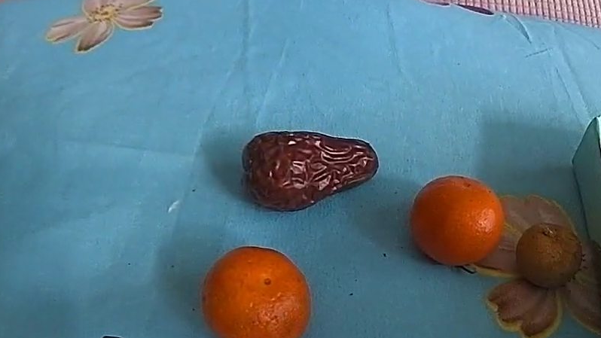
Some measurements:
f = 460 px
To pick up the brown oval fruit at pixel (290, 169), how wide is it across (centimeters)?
2.9 cm
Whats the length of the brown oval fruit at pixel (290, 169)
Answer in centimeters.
5.5 cm
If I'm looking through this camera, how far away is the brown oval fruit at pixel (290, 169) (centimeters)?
17.3 cm
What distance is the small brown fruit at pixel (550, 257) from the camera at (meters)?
0.158 m
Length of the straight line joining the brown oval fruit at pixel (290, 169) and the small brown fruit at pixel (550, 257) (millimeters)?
103 mm
